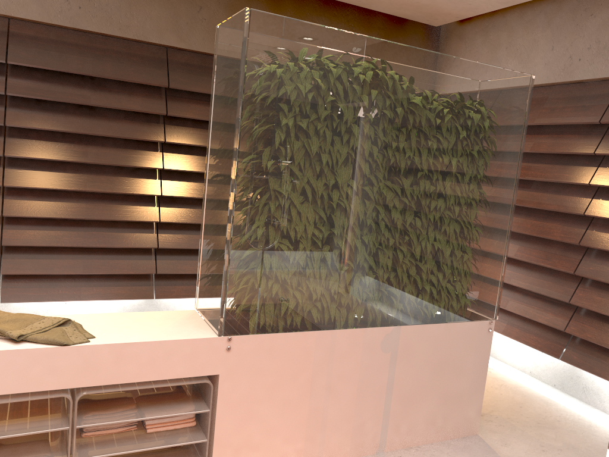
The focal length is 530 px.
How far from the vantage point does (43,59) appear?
332 cm

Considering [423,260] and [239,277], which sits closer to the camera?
[239,277]

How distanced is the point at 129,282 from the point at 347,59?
2494mm

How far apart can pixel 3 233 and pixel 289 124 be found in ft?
7.80

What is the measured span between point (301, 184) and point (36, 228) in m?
2.28

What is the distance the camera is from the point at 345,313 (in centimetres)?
223

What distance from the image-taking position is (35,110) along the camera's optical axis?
133 inches

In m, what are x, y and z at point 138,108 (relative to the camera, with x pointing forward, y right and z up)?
(3.59, -1.13, 0.82)

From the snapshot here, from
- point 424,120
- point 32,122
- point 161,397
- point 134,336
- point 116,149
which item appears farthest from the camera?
point 116,149

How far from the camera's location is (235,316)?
2.01 m

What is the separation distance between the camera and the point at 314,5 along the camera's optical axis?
4.11 m

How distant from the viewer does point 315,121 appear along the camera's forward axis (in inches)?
79.9

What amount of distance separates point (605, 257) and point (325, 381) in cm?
207

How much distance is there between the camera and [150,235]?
12.5ft

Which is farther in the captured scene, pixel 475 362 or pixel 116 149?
pixel 116 149

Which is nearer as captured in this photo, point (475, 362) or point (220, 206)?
point (220, 206)

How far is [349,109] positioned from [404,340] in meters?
1.07

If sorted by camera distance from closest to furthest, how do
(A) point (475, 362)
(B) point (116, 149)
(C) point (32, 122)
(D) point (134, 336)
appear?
(D) point (134, 336) → (A) point (475, 362) → (C) point (32, 122) → (B) point (116, 149)

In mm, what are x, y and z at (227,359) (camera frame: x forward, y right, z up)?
(2028, -296, -504)

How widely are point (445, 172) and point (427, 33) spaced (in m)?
2.72

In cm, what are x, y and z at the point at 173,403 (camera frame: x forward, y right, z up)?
(206, -51, -68)

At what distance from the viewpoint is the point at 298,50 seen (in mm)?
1953

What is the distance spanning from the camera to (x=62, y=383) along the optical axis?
69.9 inches
